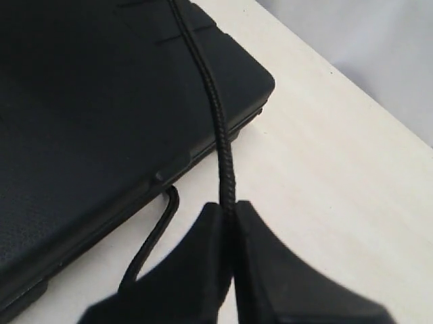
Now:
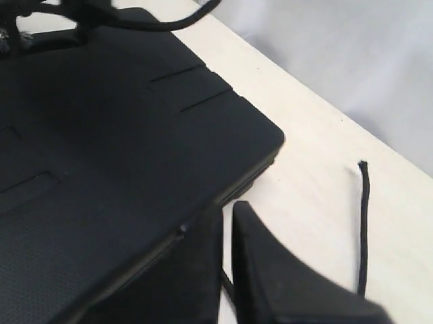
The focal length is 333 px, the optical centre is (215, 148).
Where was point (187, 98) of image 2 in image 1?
[163, 30]
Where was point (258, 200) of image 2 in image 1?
[244, 152]
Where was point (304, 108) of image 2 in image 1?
[293, 58]
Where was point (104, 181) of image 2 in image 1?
[58, 119]
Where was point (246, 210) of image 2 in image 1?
on the gripper
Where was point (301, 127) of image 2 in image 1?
[289, 78]
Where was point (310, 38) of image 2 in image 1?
out of view
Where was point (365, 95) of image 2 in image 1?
[358, 46]
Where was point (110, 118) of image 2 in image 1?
[66, 45]
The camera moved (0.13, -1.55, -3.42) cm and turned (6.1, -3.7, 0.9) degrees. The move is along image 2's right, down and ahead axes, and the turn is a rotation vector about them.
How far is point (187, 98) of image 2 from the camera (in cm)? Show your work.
Match in image 1: (163, 30)
Lens distortion: small
With the camera's turn undone = (163, 30) rotated by (-6.1, 3.7, -0.9) degrees = (185, 70)
Disparity in y = 70 − 98 = -28 px
Pixels from centre = 70 − 148 = -78 px
Depth = (focal length × move down − pixels from centre × move ahead) / disparity = (333 × (-1.55) − (-78) × (-3.42)) / (-28) = (-516.15 − 266.76) / (-28) = -782.91 / (-28) = 28.0 cm
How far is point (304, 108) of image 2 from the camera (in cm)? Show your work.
Match in image 1: (293, 58)
Lens distortion: small
With the camera's turn undone = (293, 58) rotated by (-6.1, 3.7, -0.9) degrees = (313, 93)
Disparity in y = 93 − 108 = -15 px
Pixels from centre = 93 − 148 = -55 px
Depth = (focal length × move down − pixels from centre × move ahead) / disparity = (333 × (-1.55) − (-55) × (-3.42)) / (-15) = (-516.15 − 188.1) / (-15) = -704.25 / (-15) = 47.0 cm
